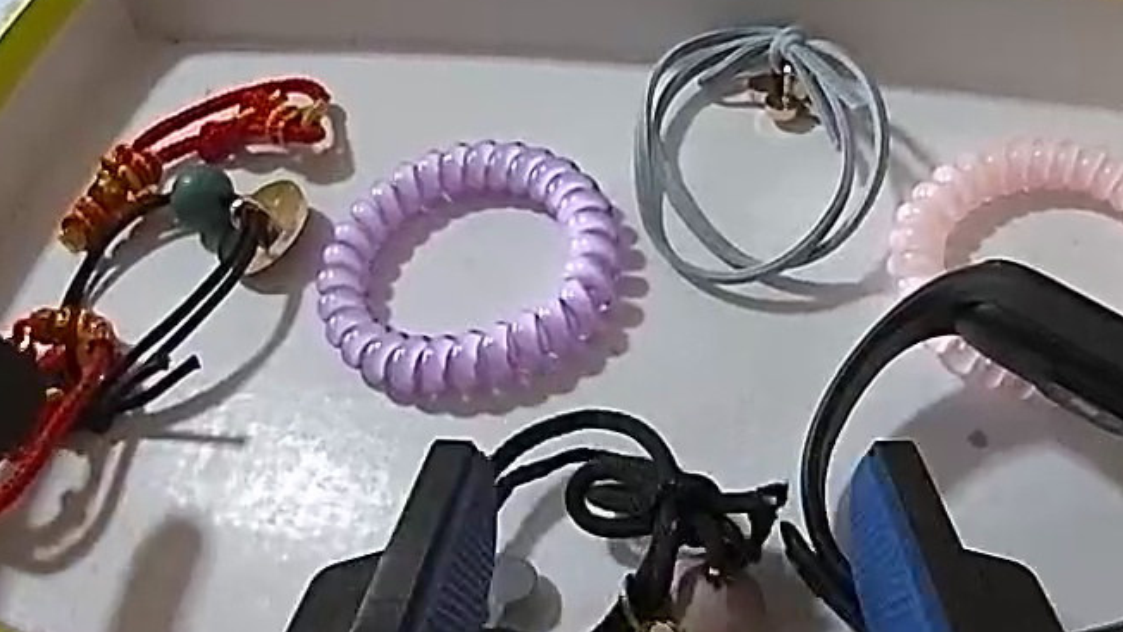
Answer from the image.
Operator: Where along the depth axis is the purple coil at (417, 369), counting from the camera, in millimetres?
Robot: 167
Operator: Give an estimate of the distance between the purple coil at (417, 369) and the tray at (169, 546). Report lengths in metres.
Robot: 0.053
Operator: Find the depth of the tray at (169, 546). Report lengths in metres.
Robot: 0.157
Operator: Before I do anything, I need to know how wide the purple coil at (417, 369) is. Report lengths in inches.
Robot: 2.1
